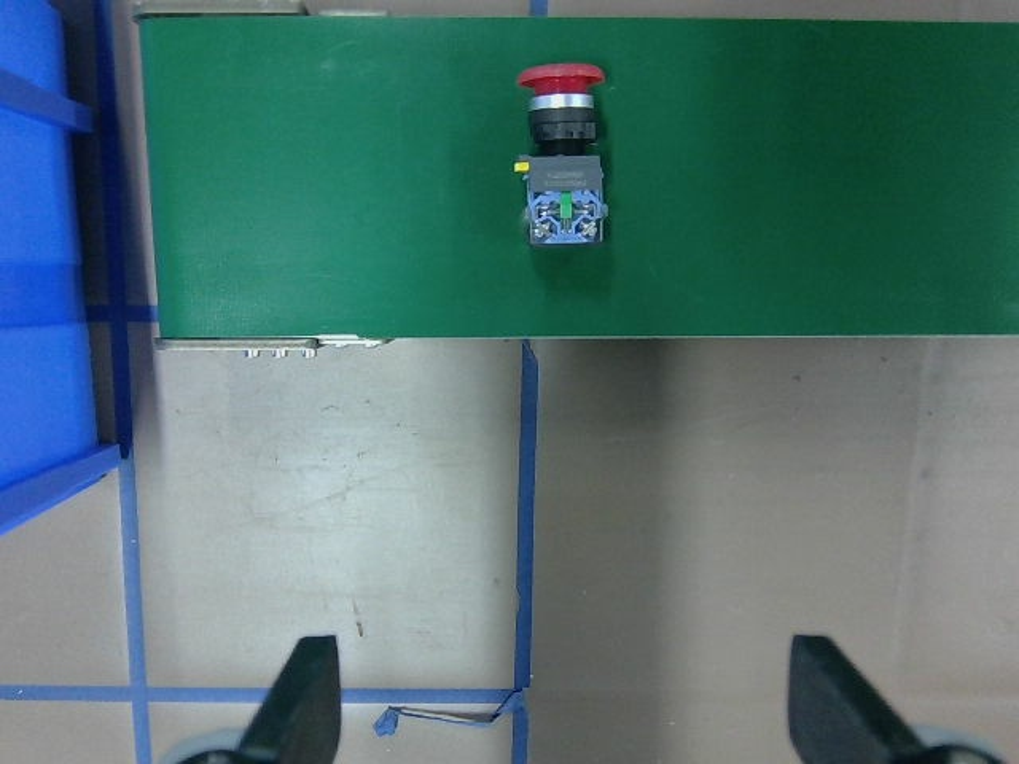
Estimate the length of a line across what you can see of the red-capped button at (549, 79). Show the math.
True size ≈ 4.0 cm
Endpoints: (518, 79), (604, 79)
Apparent size = 604 − 518 = 86 px
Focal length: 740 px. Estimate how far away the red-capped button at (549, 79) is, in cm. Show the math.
Depth = focal length × true size / apparent size = 740 × 4.0 / 86 = 34.4 cm
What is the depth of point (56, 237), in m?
0.393
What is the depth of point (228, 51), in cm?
34.3
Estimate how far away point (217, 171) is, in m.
0.351
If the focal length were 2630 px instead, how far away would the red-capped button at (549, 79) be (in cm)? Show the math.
Depth = focal length × true size / apparent size = 2630 × 4.0 / 86 = 122.3 cm
